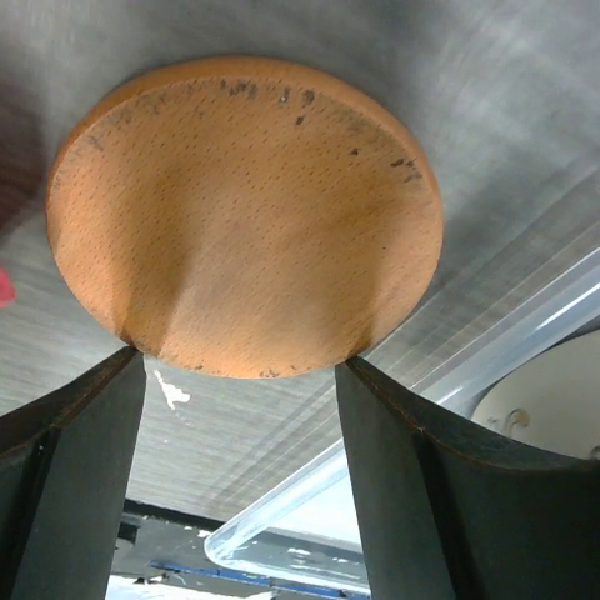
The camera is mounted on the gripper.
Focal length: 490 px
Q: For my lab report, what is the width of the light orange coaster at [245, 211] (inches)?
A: 3
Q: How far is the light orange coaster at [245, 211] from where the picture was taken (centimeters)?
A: 10
